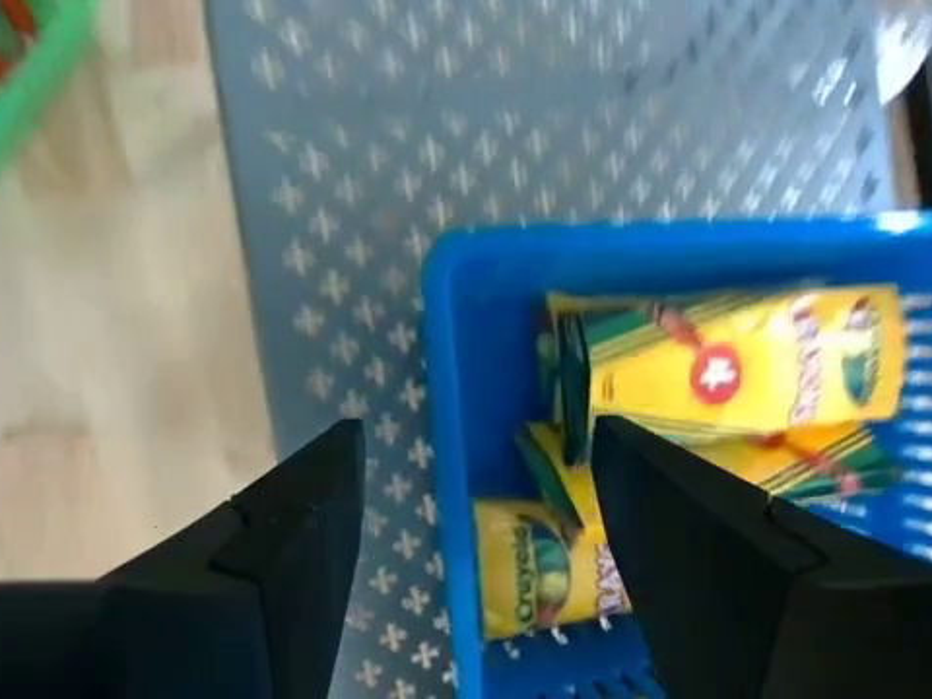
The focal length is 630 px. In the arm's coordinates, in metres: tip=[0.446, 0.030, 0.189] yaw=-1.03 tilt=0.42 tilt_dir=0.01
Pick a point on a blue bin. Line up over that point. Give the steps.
Blue bin: pixel (890, 519)
Where the gripper would land: (417, 414)
Gap right in the image ≈ 0.131 m
Gap up in the image ≈ -0.031 m
Image right, in the arm's axes = (cos(yaw), sin(yaw)) = (cos(-1.03), sin(-1.03)) = (0.515, -0.857)
Image up, in the arm's axes = (-sin(yaw), cos(yaw)) = (0.857, 0.515)
Move = gap right · image right + gap up · image up = 0.131 · (0.515, -0.857) + (-0.031) · (0.857, 0.515) = (0.041, -0.128) m
Goal = tip + move = (0.446, 0.030) + (0.041, -0.128) = (0.487, -0.098) m
Length of the move = √(0.041² + (-0.128)²) = 0.134 m
Lined up to begin with (within 0.02 m)? 0.134 ≥ 0.02, so no
